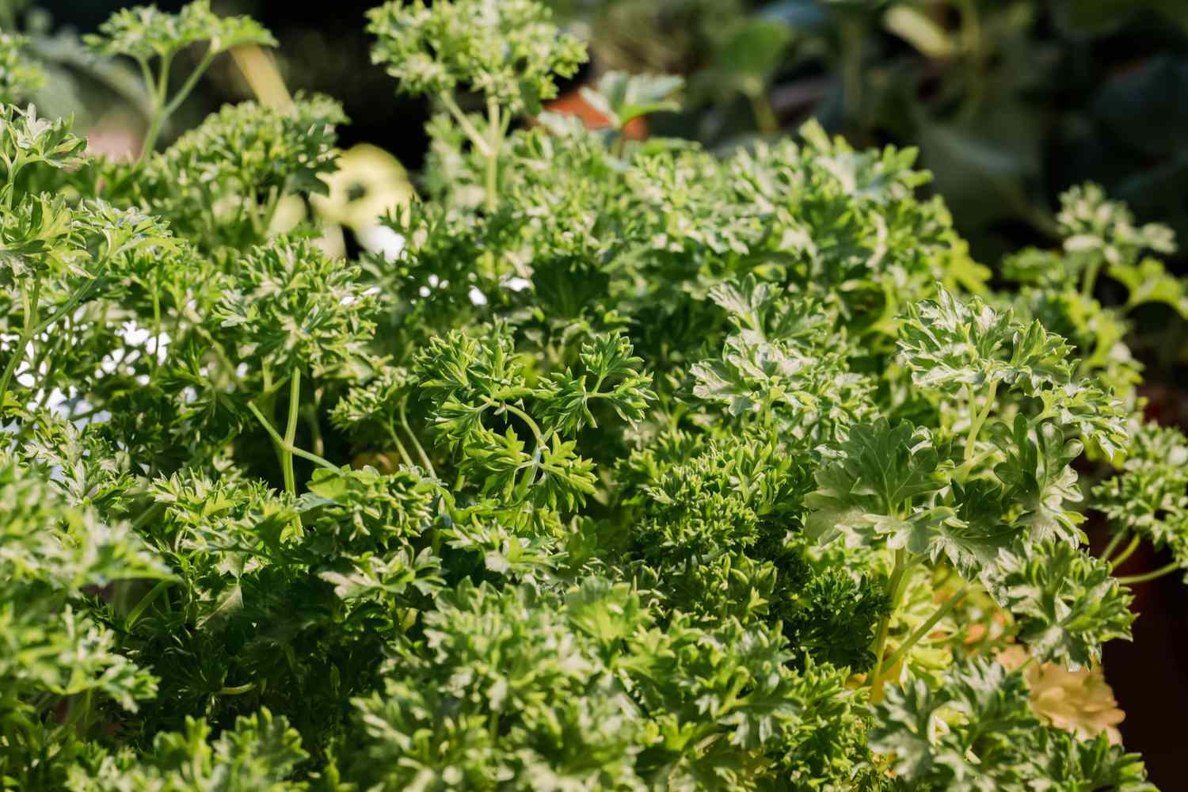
What's the range from the camera to the green stem at [886, 620]? A rough figure will do. Answer: Around 0.43 meters.
